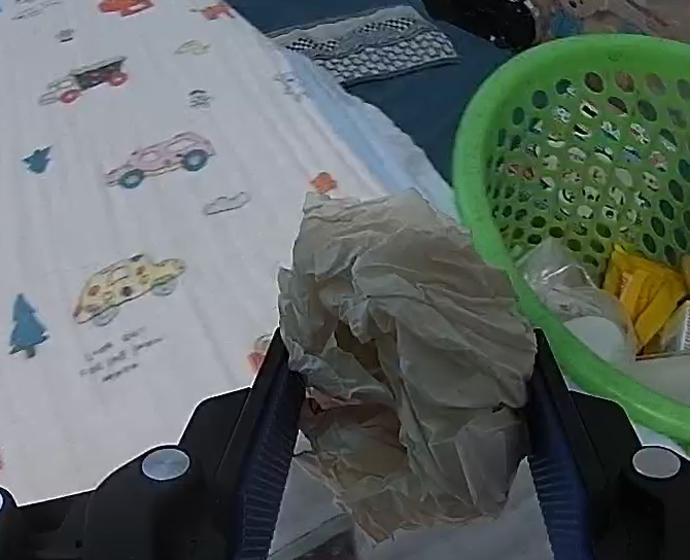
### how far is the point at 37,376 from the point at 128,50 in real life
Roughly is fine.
208mm

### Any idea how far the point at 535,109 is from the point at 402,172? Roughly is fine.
118mm

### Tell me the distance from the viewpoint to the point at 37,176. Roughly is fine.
286mm

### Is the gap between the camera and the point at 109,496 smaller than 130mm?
yes

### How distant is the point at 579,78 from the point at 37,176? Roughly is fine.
315mm

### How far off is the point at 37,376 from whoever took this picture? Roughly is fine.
227mm

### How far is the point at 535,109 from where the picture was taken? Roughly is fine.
354mm

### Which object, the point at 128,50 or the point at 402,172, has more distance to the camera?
the point at 128,50

